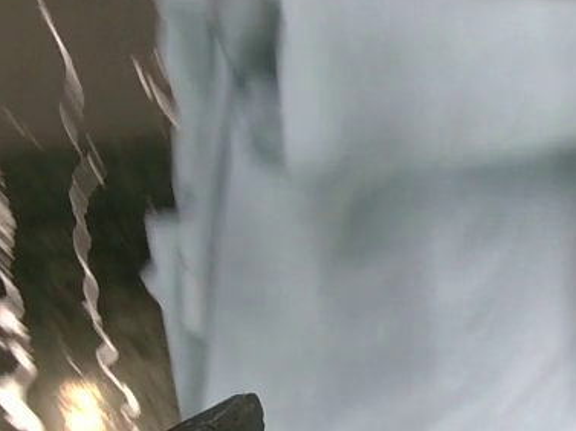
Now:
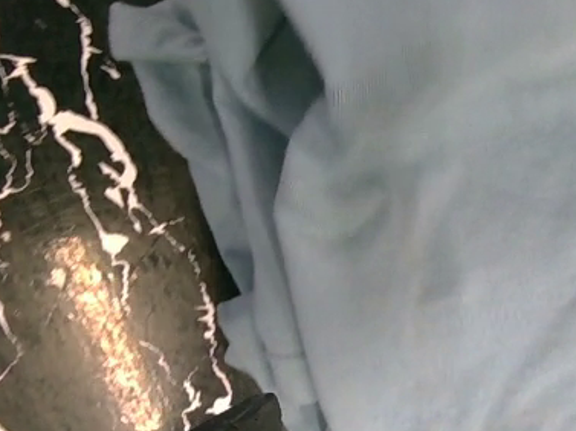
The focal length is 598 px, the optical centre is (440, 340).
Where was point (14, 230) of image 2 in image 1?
out of view
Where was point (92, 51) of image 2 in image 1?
out of view
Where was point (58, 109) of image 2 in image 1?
out of view
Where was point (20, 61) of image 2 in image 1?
out of view
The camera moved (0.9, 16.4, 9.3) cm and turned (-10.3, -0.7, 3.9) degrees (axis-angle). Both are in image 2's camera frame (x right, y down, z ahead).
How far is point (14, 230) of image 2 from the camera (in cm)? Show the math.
In image 1: out of view, so can't triangulate
Depth by eye ≈ 18.7 cm
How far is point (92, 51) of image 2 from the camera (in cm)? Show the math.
In image 1: out of view, so can't triangulate
Depth by eye ≈ 18.0 cm
